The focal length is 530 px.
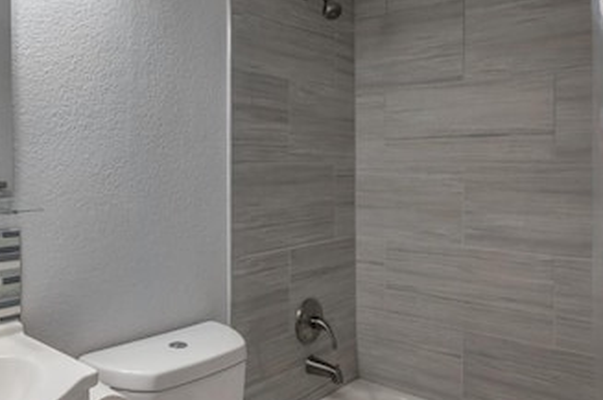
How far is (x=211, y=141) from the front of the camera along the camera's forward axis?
1.68 meters

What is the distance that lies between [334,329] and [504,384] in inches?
24.7

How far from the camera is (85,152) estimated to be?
52.0 inches

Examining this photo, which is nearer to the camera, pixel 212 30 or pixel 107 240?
pixel 107 240

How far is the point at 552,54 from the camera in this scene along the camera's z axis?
1876 millimetres

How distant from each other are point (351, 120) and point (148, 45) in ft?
3.44

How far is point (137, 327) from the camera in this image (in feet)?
4.85

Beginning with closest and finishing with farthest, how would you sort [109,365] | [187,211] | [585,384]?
[109,365]
[187,211]
[585,384]

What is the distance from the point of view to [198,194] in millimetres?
1642

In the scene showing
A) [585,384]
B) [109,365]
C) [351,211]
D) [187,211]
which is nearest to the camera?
[109,365]

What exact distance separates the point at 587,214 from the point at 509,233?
246mm

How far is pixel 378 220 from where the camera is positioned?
2279 mm

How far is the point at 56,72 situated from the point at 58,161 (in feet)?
0.73

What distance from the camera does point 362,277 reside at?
2334 millimetres

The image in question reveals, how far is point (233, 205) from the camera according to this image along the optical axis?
174cm

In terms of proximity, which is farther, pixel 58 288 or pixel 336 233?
pixel 336 233

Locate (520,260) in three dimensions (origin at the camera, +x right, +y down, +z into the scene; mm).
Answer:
(752, 206, 1988)

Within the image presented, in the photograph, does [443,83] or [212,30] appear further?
[443,83]

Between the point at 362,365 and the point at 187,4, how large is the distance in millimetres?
1637

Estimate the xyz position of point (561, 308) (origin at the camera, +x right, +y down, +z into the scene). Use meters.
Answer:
(0.85, 0.36, 1.93)

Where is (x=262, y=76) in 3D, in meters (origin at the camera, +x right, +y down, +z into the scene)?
(-0.14, -0.43, 1.83)

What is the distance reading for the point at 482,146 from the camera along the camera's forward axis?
2027mm

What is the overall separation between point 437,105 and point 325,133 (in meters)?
0.44
